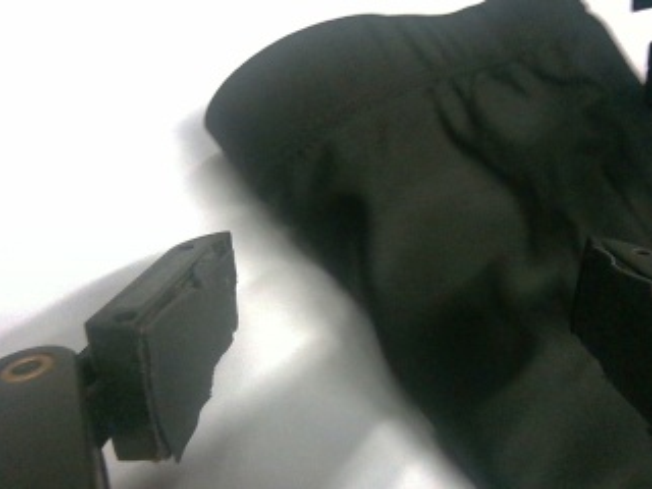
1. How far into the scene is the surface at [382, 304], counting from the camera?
~103 millimetres
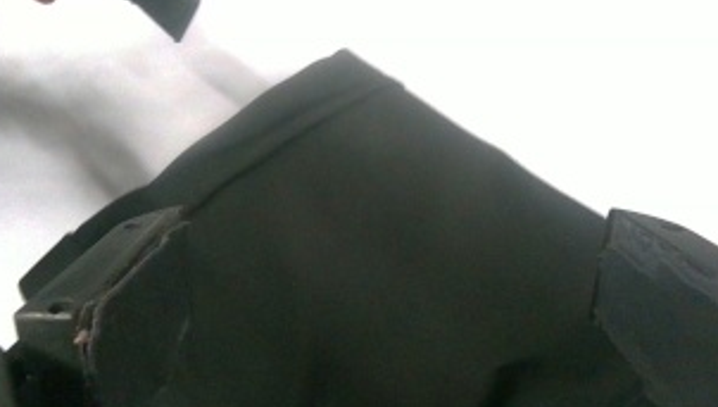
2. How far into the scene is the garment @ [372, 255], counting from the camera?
~203 millimetres
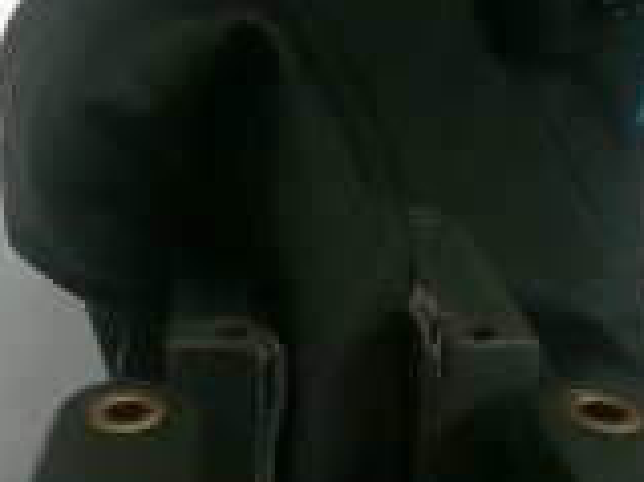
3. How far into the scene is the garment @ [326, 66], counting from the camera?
~95 millimetres
